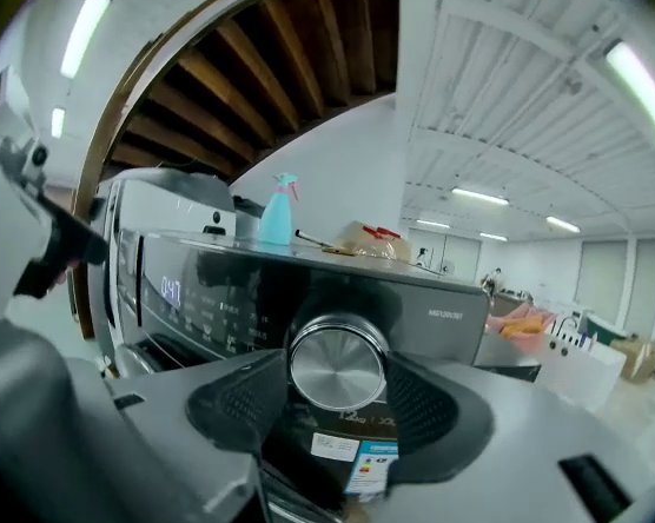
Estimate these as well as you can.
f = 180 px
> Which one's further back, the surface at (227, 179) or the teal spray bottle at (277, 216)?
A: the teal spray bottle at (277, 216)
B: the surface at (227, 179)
B
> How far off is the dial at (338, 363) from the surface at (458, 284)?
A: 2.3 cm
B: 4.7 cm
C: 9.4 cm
C
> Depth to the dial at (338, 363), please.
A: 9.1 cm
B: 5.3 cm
A
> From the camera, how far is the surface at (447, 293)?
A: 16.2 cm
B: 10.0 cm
B
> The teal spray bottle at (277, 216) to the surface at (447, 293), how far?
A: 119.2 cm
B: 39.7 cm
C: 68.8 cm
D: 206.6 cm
B
